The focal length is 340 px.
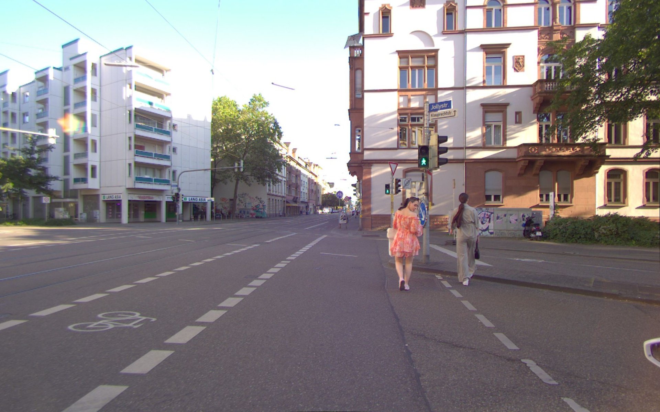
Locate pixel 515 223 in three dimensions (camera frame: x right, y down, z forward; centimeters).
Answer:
(1031, 82, 1908)

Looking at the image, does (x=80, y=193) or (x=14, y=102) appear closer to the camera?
(x=80, y=193)

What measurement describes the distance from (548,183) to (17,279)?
27.0 m

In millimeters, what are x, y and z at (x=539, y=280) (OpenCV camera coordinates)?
(3969, 1330, 6503)

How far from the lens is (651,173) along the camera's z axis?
23.3 m

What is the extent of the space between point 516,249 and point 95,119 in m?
43.6

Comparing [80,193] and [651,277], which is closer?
[651,277]

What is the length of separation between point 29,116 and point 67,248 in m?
49.2

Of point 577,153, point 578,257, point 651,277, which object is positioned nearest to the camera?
point 651,277

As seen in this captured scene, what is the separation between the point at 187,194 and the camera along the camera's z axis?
4391cm

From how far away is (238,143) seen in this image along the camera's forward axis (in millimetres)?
51944

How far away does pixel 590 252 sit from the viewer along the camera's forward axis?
12.7m

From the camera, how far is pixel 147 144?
1545 inches

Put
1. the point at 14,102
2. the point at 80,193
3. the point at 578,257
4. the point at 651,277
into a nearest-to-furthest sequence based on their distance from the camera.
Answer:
the point at 651,277, the point at 578,257, the point at 80,193, the point at 14,102

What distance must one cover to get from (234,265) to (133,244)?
7.49 metres

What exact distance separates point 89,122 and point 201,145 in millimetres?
12408

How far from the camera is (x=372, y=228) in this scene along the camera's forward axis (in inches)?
909

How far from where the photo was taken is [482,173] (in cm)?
2351

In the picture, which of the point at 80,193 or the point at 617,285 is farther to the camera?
the point at 80,193

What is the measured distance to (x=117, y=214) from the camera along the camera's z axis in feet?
132

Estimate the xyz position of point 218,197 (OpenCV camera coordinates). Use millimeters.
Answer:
(-20945, -1924, 62149)

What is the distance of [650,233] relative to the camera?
14.6 metres

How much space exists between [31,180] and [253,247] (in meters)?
39.5
